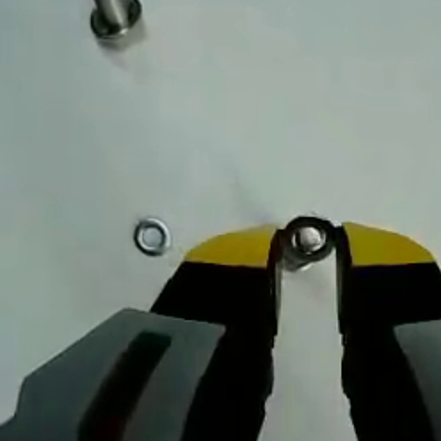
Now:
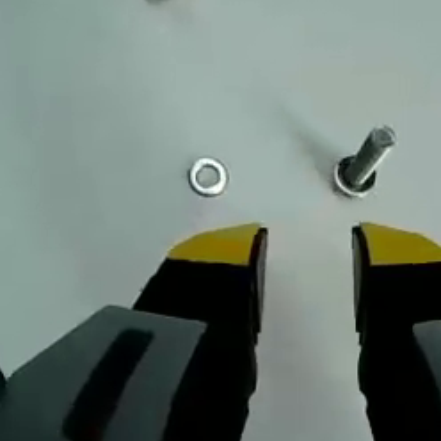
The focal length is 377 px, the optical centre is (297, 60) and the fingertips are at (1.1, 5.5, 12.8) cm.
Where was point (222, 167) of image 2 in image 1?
[166, 227]
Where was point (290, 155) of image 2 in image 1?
[237, 217]
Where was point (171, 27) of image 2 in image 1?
[124, 79]
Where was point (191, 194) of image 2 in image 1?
[136, 251]
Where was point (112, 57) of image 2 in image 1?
[67, 108]
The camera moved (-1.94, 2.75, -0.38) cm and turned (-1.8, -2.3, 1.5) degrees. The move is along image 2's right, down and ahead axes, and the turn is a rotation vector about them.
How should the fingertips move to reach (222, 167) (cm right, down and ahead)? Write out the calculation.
Same point in image 1: (166, 227)
Lens distortion: too large to triangulate
Depth: about 17.5 cm
Right of the camera: about -3.6 cm
Down from the camera: about 5.1 cm
From the fingertips = (right, down, depth) - fingertips = (-3.6, 5.1, 17.5) - (1.1, 5.5, 12.8) = (-4.7, -0.4, 4.7) cm
If I closed now, would that point be between the fingertips? no
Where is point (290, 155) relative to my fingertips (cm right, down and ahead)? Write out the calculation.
Same point in image 1: (237, 217)
Lens distortion: too large to triangulate
Depth: about 18.2 cm
Right of the camera = (x - centre x) * depth / focal length = (290 - 297) * 18.2 / 377 = -0.3 cm
Down from the camera = (y - centre y) * depth / focal length = (155 - 60) * 18.2 / 377 = 4.6 cm
From the fingertips = (right, down, depth) - fingertips = (-0.3, 4.6, 18.2) - (1.1, 5.5, 12.8) = (-1.4, -0.9, 5.4) cm
If I closed now, would that point be between the fingertips? no
